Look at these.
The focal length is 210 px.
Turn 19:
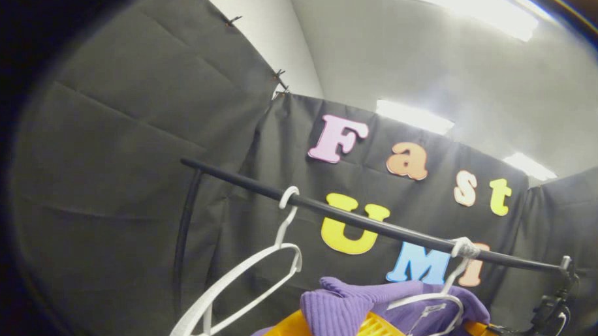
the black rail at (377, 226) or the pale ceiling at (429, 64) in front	black rail
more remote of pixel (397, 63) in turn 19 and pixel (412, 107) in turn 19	pixel (412, 107) in turn 19
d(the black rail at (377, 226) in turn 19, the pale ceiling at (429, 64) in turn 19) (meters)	2.77
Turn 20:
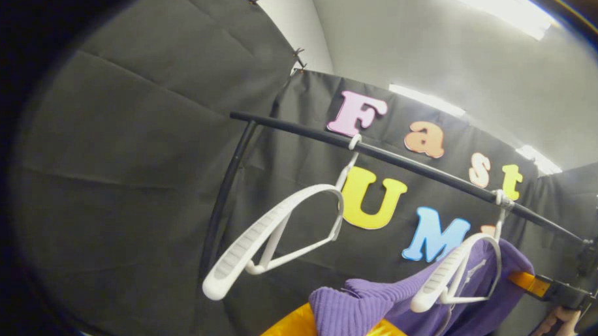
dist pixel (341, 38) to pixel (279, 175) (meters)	2.81
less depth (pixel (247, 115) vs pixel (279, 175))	pixel (247, 115)
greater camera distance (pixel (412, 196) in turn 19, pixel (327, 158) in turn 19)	pixel (327, 158) in turn 19
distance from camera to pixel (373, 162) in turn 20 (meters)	1.12
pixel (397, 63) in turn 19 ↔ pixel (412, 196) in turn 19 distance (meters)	2.29
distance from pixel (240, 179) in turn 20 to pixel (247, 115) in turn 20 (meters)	0.76
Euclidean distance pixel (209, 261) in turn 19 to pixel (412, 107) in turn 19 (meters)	3.70
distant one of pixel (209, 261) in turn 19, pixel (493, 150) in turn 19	pixel (493, 150) in turn 19
